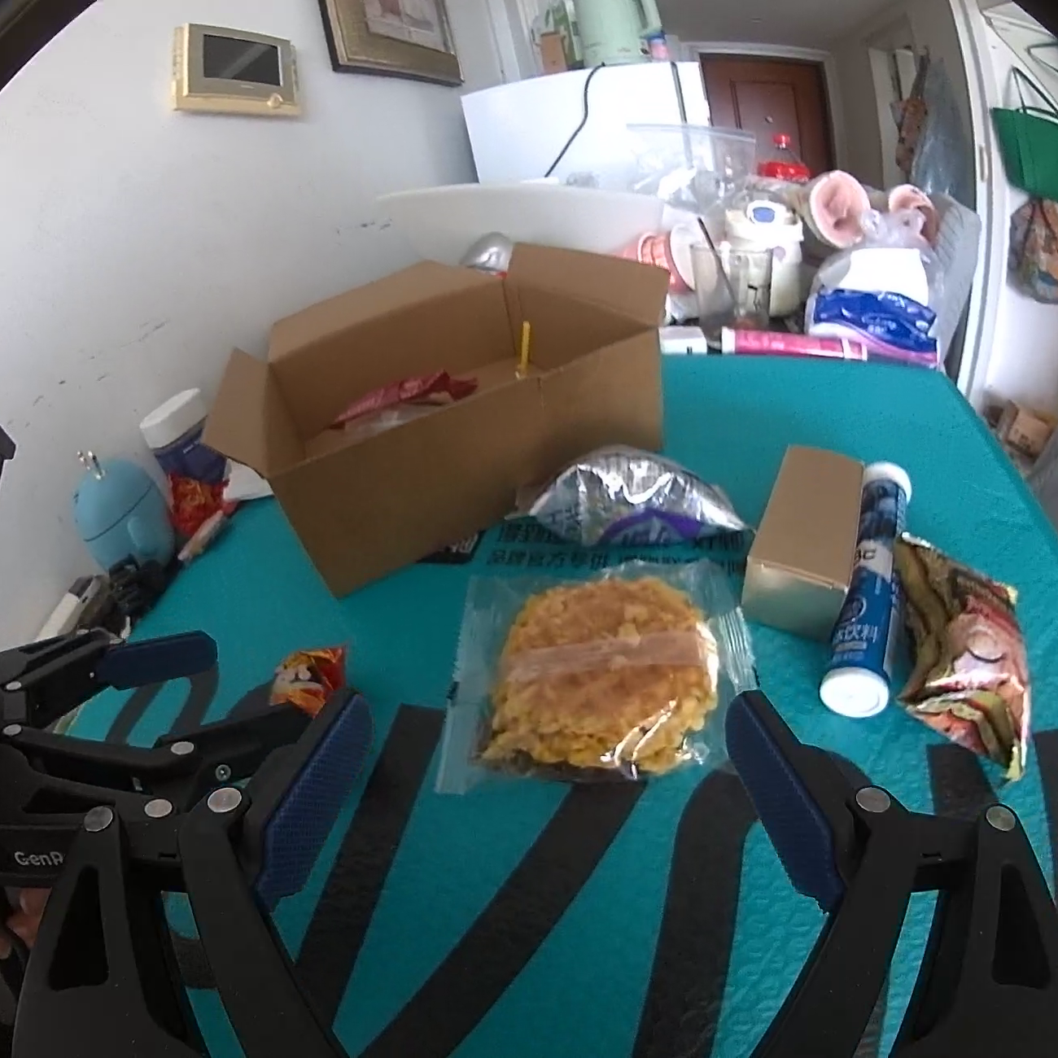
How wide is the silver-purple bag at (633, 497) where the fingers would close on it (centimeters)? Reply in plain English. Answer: Side to side, the width of the silver-purple bag at (633, 497) is about 4.9 cm.
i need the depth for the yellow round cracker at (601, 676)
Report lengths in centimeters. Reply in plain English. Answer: Relative to the camera, the yellow round cracker at (601, 676) sits at a depth of 17.3 cm.
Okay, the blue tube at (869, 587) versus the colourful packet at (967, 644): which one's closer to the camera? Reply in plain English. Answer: In this photo, of the blue tube at (869, 587) and the colourful packet at (967, 644), the one closer to the camera is the colourful packet.
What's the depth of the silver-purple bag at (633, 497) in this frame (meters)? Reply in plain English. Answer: The depth of the silver-purple bag at (633, 497) is 0.237 m.
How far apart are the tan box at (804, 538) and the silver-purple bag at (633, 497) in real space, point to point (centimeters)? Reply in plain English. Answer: Taking depth into account, the tan box at (804, 538) and the silver-purple bag at (633, 497) are 8.3 cm apart.
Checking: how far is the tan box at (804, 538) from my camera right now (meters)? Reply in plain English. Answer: From the lens, the tan box at (804, 538) is about 0.194 m away.
